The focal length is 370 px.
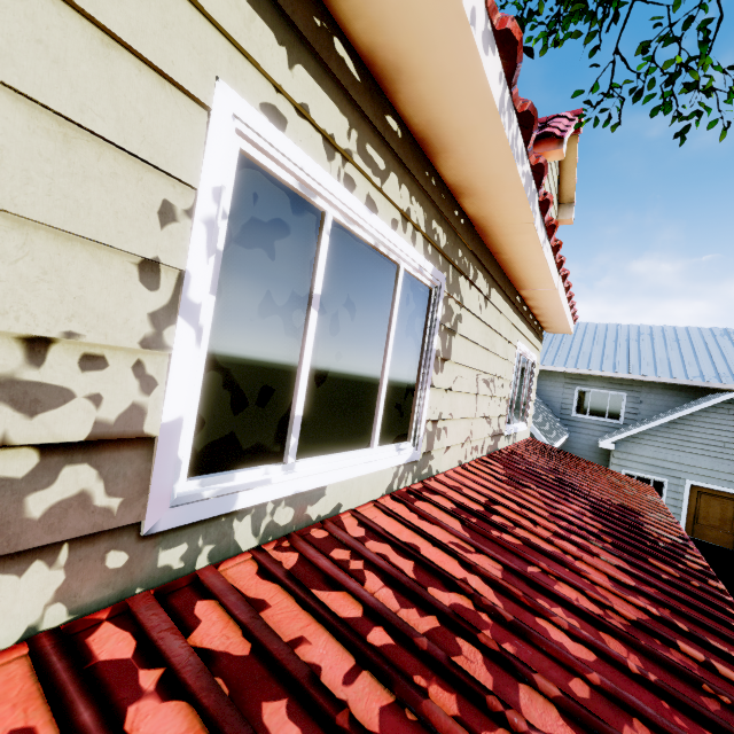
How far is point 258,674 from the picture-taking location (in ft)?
3.23

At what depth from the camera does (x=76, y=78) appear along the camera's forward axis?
844 mm

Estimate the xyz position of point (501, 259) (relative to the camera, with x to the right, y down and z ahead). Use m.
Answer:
(1.44, -1.15, 3.92)

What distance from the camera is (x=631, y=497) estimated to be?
16.1 feet

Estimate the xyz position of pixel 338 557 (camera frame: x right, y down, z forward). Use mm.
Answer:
(-121, 825, 1585)

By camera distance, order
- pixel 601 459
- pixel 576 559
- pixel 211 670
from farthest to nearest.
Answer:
pixel 601 459, pixel 576 559, pixel 211 670

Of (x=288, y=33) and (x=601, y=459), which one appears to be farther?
(x=601, y=459)

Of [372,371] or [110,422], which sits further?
[372,371]

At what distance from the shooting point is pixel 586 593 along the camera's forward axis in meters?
1.97

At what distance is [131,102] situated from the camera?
3.09ft

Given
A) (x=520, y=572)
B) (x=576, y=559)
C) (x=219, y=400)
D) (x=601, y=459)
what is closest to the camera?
(x=219, y=400)

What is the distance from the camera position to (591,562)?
7.79ft

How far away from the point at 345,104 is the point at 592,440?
62.5ft

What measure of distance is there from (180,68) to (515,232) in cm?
287

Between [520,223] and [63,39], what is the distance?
2986 millimetres

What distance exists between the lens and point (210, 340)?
4.16ft

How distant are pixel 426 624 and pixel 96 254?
160 centimetres

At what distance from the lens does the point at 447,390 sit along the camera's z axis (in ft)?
10.4

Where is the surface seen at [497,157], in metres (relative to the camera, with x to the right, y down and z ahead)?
(0.80, -1.28, 2.24)

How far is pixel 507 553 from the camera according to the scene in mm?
2152

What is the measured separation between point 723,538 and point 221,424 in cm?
1736

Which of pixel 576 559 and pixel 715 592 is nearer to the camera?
pixel 576 559

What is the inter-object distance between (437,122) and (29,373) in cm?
214
